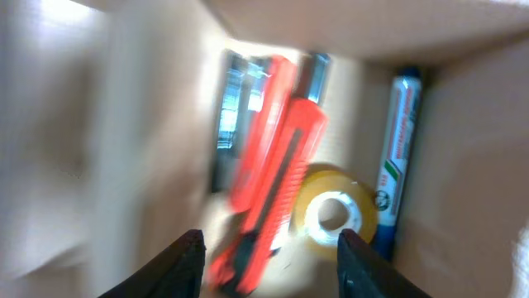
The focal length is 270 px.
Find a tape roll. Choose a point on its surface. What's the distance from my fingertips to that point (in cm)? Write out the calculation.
Where the fingertips would meet: at (264, 245), depth ≈ 9.5 cm
Tape roll: at (327, 185), depth ≈ 18.2 cm
Ahead = object depth − fingertip depth = 18.2 − 9.5 = 8.7 cm
Right of the fingertips ≈ 4.2 cm
Down from the fingertips ≈ -0.9 cm
Distance = √(ahead² + right² + down²) = √(8.7² + 4.2² + (-0.9)²) = 9.7 cm
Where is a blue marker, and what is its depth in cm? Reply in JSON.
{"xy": [405, 99], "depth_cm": 17.1}
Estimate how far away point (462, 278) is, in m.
0.114
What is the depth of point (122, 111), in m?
0.206
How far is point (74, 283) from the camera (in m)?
0.226
